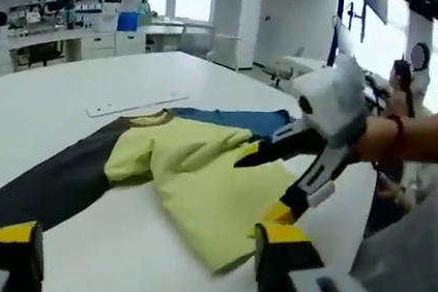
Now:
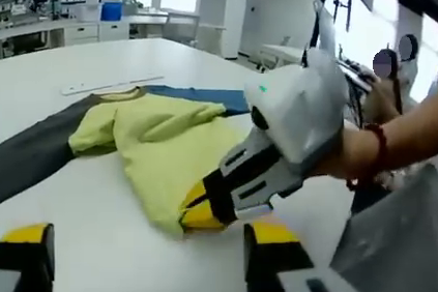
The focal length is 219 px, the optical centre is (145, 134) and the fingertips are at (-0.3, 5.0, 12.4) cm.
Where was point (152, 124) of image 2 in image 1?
[187, 153]
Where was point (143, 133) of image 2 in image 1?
[179, 162]
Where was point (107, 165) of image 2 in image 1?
[144, 196]
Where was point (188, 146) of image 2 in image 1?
[220, 175]
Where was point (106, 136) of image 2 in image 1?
[142, 166]
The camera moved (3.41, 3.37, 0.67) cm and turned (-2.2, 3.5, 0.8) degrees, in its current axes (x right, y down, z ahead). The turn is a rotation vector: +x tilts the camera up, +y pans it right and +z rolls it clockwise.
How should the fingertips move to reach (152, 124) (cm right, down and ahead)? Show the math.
In image 1: (187, 153)
Lens distortion: small
Without the rotation = (187, 153) rotated by (2.2, -3.5, -0.8) degrees = (173, 144)
Parallax in x = 173 − 152 = 21 px
Pixels from centre = 173 − 145 = 28 px
Depth = (focal length × move right − pixels from centre × move ahead) / parallax = (219 × 3.41 − 28 × 0.67) / 21 = (746.79 − 18.76) / 21 = 728.03 / 21 = 34.7 cm
Right of the camera = (x − centre x) × depth / focal length = (152 − 145) × 34.7 / 219 = 1.1 cm
Down from the camera = (y − centre y) × depth / focal length = (124 − 134) × 34.7 / 219 = -1.6 cm
Offset = (right, down, depth) − fingertips = (1.1, -1.6, 34.7) − (-0.3, 5.0, 12.4) = (1.4, -6.6, 22.3) cm
Would closing now pinch that exact spot? no
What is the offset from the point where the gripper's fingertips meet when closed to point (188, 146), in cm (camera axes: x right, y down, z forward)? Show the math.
In image 1: (220, 175)
Lens distortion: too large to triangulate
Depth ≈ 34.3 cm
Right of the camera = (x − centre x) × depth / focal length = (188 − 145) × 34.3 / 219 = 6.7 cm
Down from the camera = (y − centre y) × depth / focal length = (146 − 134) × 34.3 / 219 = 1.9 cm
Offset = (right, down, depth) − fingertips = (6.7, 1.9, 34.3) − (-0.3, 5.0, 12.4) = (7.0, -3.1, 21.9) cm
Would closing now pinch that exact spot? no
